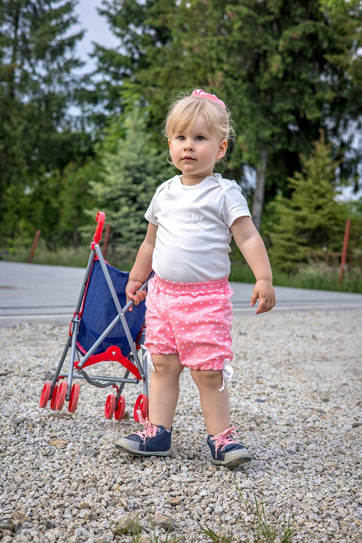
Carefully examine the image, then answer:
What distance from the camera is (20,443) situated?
2279mm

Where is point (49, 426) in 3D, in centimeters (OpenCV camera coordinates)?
(-61, 72, 252)

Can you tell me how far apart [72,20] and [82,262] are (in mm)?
13315

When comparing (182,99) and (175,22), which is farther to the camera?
(175,22)

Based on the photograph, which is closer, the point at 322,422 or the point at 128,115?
the point at 322,422

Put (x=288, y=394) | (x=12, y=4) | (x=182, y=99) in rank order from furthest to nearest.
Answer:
(x=12, y=4) → (x=288, y=394) → (x=182, y=99)

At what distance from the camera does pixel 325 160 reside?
17.6 meters

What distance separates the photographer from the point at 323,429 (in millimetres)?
2784

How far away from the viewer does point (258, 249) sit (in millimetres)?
2166

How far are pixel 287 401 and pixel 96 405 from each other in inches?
45.1

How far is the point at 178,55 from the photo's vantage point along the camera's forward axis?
19.9 metres

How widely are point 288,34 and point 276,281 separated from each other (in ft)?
27.3

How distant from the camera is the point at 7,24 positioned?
77.3 ft

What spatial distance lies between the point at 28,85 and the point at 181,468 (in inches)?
932

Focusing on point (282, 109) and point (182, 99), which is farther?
point (282, 109)

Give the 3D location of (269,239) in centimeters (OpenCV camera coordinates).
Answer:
(348, -125, 2135)

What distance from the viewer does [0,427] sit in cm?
244

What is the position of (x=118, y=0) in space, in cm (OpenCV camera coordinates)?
(-281, -1219, 2456)

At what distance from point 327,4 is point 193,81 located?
585cm

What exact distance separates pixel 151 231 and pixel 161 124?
59 centimetres

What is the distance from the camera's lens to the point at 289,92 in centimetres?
1857

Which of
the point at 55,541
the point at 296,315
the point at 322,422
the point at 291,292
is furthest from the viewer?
the point at 291,292

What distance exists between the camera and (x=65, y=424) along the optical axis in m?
2.57
